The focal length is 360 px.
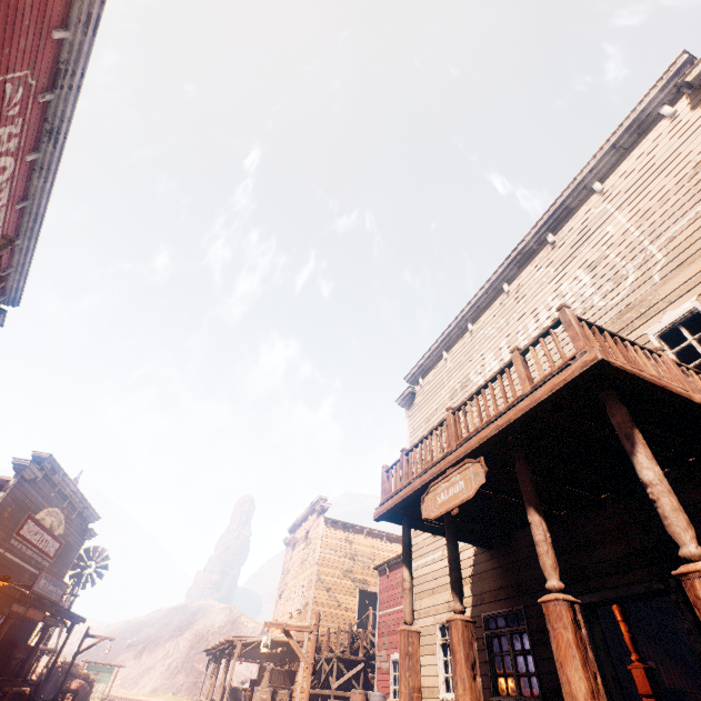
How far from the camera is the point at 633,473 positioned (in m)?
6.25

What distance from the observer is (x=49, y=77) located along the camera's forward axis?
9.15 m

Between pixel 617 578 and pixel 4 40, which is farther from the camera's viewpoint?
pixel 4 40

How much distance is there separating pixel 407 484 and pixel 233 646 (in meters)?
22.8

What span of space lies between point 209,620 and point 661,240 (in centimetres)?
8232

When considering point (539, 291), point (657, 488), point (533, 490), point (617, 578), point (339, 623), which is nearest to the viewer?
point (657, 488)

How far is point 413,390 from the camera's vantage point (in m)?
16.2

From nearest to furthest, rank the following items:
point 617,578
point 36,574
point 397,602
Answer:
point 617,578
point 397,602
point 36,574

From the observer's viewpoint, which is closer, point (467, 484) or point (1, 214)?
point (467, 484)

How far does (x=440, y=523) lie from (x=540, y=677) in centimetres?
310

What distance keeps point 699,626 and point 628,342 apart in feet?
13.4

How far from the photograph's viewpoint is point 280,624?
10.4m

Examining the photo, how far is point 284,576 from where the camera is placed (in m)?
30.0

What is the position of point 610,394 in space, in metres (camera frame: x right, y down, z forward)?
(3.30, 0.57, 4.52)

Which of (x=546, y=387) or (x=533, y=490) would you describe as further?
(x=533, y=490)

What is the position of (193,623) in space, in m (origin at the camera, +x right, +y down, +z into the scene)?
(-28.81, 50.39, 65.12)

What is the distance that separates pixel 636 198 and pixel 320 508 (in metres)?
25.3

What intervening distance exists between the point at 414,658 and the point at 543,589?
305 cm

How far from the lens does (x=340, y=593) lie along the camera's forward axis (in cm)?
2333

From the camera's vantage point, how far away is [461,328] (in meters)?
14.1

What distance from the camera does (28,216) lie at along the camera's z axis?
40.4 ft

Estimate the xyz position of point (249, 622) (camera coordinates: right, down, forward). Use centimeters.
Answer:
(-1725, 4660, 6050)

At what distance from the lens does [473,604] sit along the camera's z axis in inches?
350
